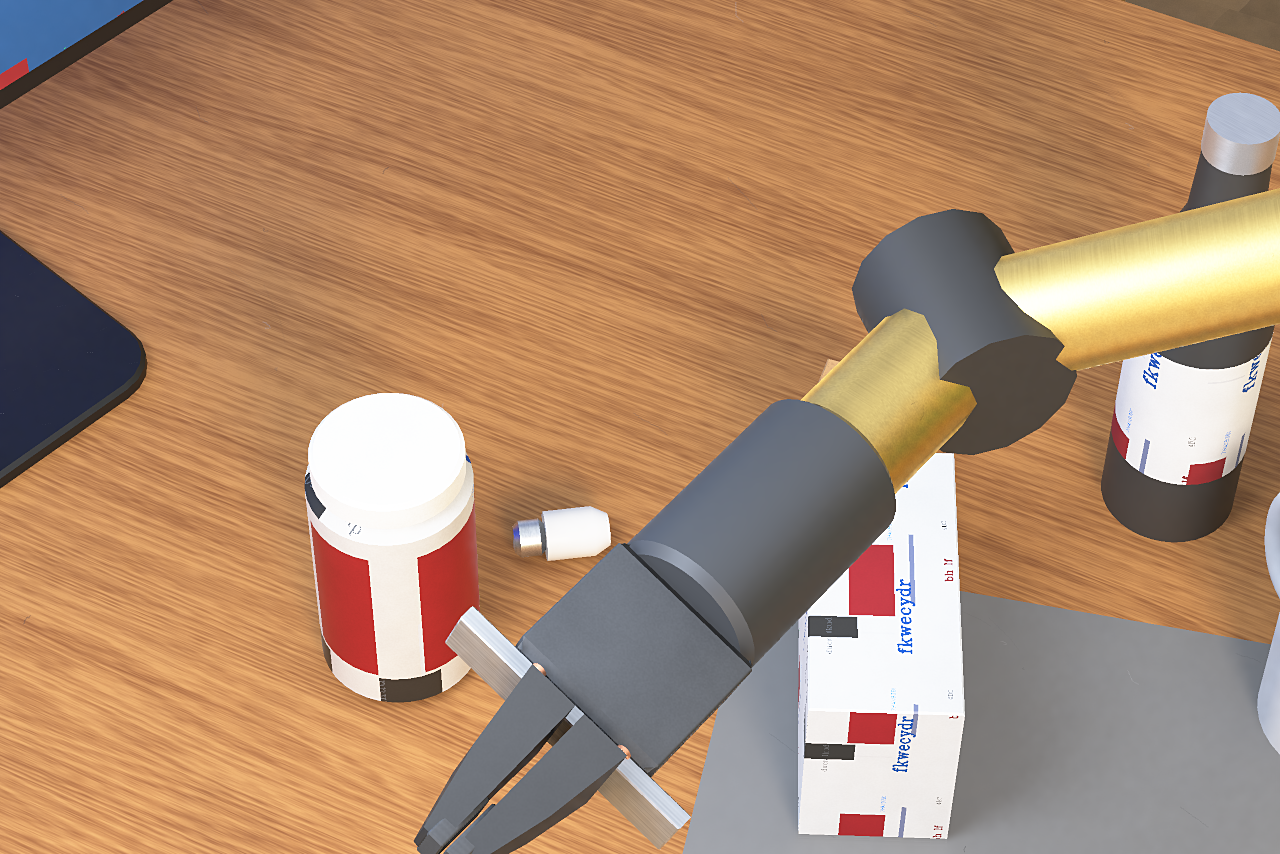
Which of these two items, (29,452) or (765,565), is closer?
(765,565)

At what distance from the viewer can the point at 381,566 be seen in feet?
4.17

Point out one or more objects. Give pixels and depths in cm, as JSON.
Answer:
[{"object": "box", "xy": [886, 677], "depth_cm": 125.0}, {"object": "jar", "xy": [392, 544], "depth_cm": 126.2}]

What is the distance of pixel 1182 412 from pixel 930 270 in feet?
1.23

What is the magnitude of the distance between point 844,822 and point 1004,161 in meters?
0.41

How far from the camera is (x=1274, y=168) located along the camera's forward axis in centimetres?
157.0

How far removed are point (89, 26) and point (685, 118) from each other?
0.32m

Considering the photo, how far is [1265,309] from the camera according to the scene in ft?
3.20

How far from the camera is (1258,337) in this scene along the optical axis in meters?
1.32

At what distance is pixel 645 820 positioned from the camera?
915 mm

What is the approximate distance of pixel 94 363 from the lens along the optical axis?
4.800ft

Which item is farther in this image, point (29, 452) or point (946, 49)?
point (946, 49)

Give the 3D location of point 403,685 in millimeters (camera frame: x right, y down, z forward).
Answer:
(-100, 109, 1333)

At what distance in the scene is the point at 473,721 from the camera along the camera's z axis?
4.405 ft

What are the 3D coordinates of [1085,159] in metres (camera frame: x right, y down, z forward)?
(0.222, -0.134, 1.573)

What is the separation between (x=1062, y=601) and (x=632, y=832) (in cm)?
22.5

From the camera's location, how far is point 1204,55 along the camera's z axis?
5.329 feet
